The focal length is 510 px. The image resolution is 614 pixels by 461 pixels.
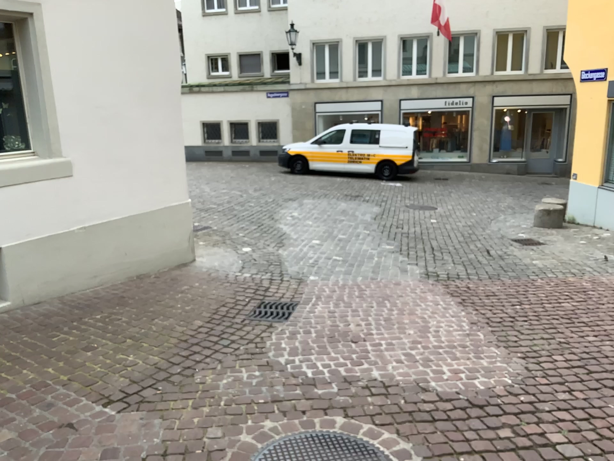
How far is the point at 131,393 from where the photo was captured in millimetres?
3152

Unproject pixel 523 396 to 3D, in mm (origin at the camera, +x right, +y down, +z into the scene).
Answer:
(1357, 1015, 3158)

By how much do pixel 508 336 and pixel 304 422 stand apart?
215 centimetres

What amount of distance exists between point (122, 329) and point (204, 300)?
950 millimetres

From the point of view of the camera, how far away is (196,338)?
4.04 metres

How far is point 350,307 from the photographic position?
4.87 m

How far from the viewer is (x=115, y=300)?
4922 mm

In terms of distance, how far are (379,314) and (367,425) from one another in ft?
6.25

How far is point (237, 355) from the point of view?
3.74m

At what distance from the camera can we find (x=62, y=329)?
4148mm

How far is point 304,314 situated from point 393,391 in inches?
61.0

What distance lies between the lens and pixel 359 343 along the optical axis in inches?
157

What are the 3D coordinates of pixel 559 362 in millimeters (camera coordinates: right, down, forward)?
(1832, 939, 3666)

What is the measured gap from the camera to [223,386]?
3260 mm

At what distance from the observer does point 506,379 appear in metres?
3.39

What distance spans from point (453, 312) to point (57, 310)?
3.61m

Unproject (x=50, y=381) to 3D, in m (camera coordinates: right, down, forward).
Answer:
(-1.60, 0.96, 3.27)

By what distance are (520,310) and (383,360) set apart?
1907 millimetres
